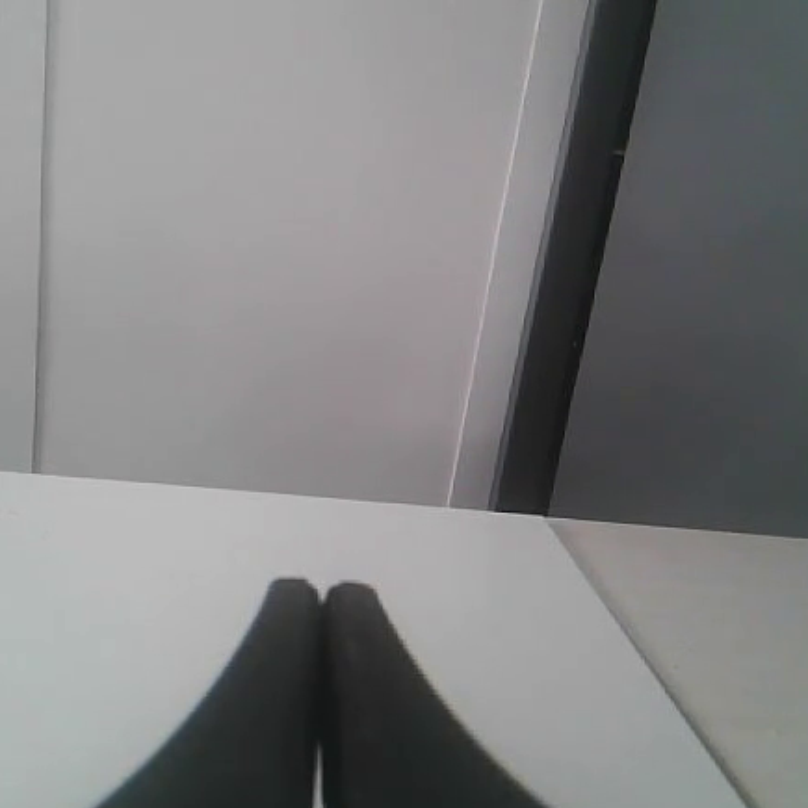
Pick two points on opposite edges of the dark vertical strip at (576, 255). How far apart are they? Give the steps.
Real span ≈ 6.1 cm
Opposite edges: (547, 249), (600, 260)
Apparent span = √((600 - 547)² + (260 - 249)²) = 54 px
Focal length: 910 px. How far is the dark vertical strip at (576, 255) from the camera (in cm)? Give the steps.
Distance = focal length · real span / apparent span = 910 · 6.1 / 54 = 102.8 cm
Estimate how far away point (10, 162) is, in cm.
100.0
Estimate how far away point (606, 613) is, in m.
0.61
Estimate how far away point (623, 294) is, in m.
1.05
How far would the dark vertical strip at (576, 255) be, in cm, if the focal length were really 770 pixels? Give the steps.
Distance = focal length · real span / apparent span = 770 · 6.1 / 54 = 87.0 cm
